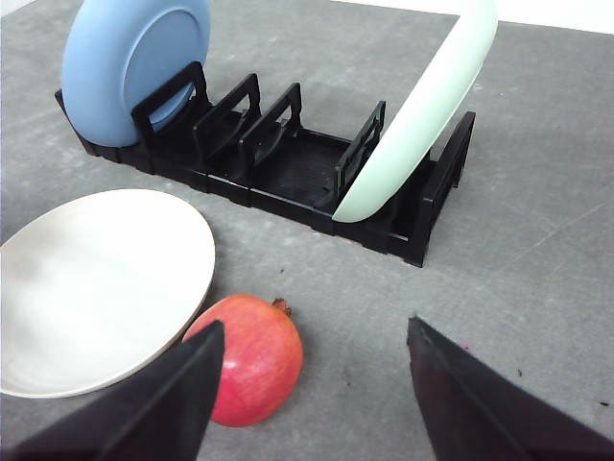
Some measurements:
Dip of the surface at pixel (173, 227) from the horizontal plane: 46 degrees
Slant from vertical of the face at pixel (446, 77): 29 degrees
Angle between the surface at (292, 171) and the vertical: 90 degrees
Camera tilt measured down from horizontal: 49 degrees
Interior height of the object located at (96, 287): 0.9 inches
